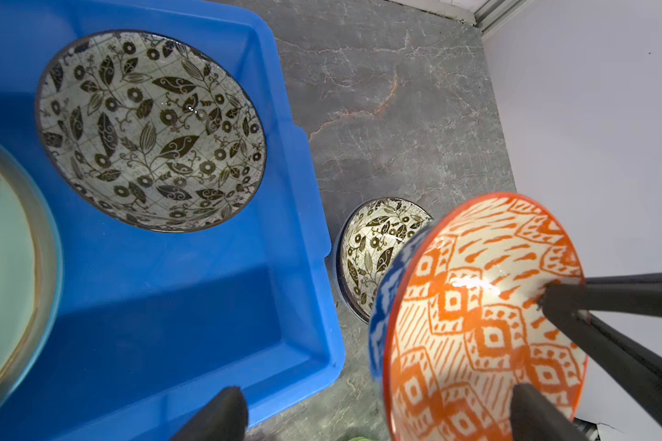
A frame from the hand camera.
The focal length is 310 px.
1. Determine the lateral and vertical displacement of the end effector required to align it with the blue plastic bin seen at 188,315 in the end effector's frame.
14.4 centimeters left; 7.9 centimeters down.
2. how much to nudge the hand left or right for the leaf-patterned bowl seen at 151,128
15.8 centimeters left.
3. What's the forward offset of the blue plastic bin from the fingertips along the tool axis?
About 13.1 centimeters.
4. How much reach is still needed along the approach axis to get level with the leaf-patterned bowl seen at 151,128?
About 17.2 centimeters.
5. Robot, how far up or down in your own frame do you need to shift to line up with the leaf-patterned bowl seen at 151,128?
4.9 centimeters up.
